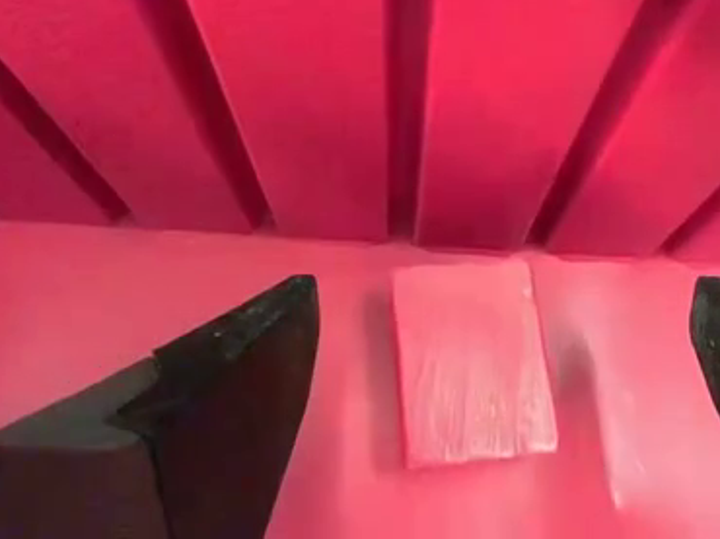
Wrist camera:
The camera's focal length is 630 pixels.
**Would the small red block make it through a 0.01 m-wide passage? (yes/no)**
no

**what is distance of the small red block to the camera
(Unit: m)**
0.126 m

